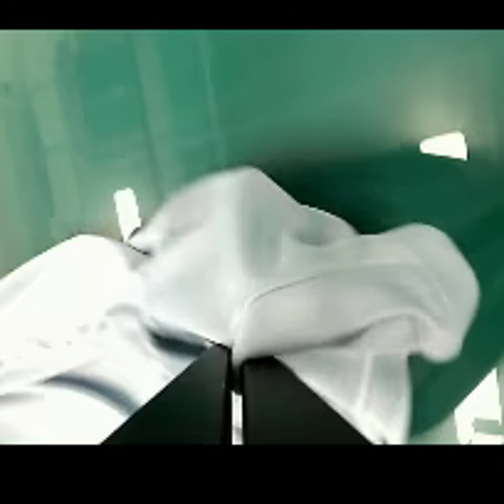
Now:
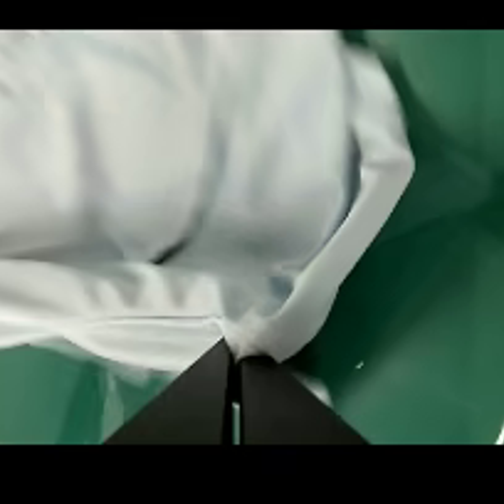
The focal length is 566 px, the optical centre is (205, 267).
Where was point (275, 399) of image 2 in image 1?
on the gripper
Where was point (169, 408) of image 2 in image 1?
on the gripper
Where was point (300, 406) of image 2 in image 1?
on the gripper
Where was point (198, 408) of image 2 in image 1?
on the gripper
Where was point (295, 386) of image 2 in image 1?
on the gripper
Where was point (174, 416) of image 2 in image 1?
on the gripper
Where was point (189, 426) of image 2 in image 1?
on the gripper
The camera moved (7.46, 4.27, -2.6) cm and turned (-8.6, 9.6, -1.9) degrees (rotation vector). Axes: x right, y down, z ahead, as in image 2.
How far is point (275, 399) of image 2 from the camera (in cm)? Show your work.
In image 1: it moves with the camera, so can't triangulate
Depth ~ 12.2 cm
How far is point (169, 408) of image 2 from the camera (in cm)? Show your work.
In image 1: it moves with the camera, so can't triangulate
Depth ~ 11.8 cm
